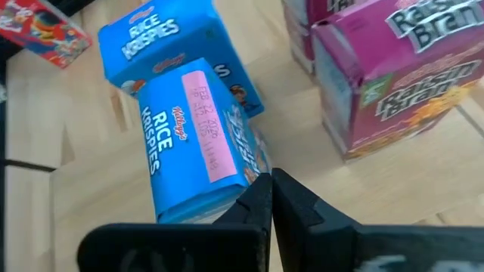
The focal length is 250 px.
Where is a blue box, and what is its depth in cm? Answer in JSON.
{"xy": [169, 34], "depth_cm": 13.3}
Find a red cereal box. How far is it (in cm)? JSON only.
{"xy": [35, 26], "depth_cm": 37.3}
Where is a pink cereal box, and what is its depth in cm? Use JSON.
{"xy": [398, 52], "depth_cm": 9.1}
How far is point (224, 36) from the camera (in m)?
0.144
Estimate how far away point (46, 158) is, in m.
0.375
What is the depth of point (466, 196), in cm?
17.2
